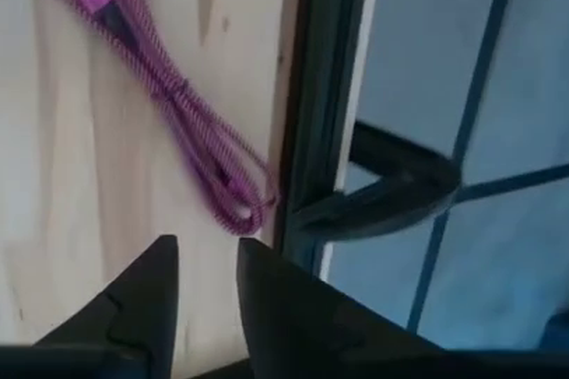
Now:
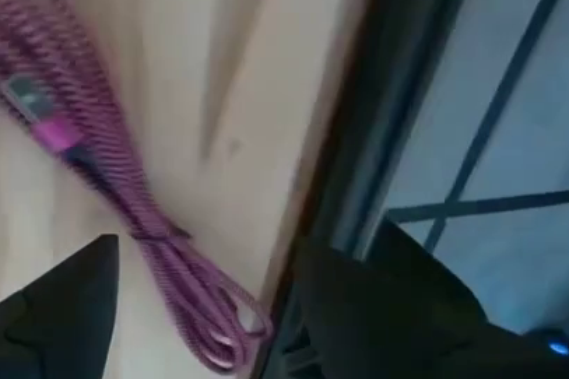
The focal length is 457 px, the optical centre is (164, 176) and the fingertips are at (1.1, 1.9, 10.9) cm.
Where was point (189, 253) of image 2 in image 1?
[202, 105]
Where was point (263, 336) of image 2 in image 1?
[275, 202]
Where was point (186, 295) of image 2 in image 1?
[204, 160]
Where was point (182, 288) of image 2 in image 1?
[200, 151]
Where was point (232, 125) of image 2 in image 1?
[222, 1]
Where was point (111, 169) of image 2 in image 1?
[134, 24]
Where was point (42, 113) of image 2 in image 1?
out of view
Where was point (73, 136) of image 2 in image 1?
out of view
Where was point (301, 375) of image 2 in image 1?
[314, 226]
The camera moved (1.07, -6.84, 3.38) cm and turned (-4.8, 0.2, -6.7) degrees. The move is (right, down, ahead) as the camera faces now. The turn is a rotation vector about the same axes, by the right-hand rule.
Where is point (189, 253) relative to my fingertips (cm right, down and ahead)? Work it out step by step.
Same point in image 1: (202, 105)
Lens distortion: small
With the camera's turn undone = (202, 105) rotated by (4.8, -0.2, 6.7) degrees = (211, 70)
Disparity in y = 70 - 253 = -183 px
Pixels from centre = 70 - 176 = -106 px
Depth = (focal length * move down - pixels from centre * move ahead) / disparity = (457 * (-6.84) - (-106) * 3.38) / (-183) = (-3125.88 - (-358.28)) / (-183) = -2767.6 / (-183) = 15.1 cm
Right of the camera = (x - centre x) * depth / focal length = (189 - 164) * 15.1 / 457 = 0.8 cm
Down from the camera = (y - centre y) * depth / focal length = (253 - 176) * 15.1 / 457 = 2.5 cm
Offset = (right, down, depth) - fingertips = (0.8, 2.5, 15.1) - (1.1, 1.9, 10.9) = (-0.3, 0.6, 4.2) cm
Would the fingertips close on that exact spot? no
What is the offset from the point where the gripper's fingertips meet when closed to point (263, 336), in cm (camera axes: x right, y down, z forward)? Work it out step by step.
Same point in image 1: (275, 202)
Lens distortion: small
With the camera's turn undone = (275, 202) rotated by (4.8, -0.2, 6.7) degrees = (272, 176)
Disparity in y = 176 - 336 = -160 px
Pixels from centre = 176 - 176 = 0 px
Depth = (focal length * move down - pixels from centre * move ahead) / disparity = (457 * (-6.84) - 0 * 3.38) / (-160) = (-3125.88 - 0) / (-160) = -3125.88 / (-160) = 19.5 cm
Right of the camera = (x - centre x) * depth / focal length = (263 - 164) * 19.5 / 457 = 4.2 cm
Down from the camera = (y - centre y) * depth / focal length = (336 - 176) * 19.5 / 457 = 6.8 cm
Offset = (right, down, depth) - fingertips = (4.2, 6.8, 19.5) - (1.1, 1.9, 10.9) = (3.1, 4.9, 8.6) cm
Would the fingertips close on that exact spot? no
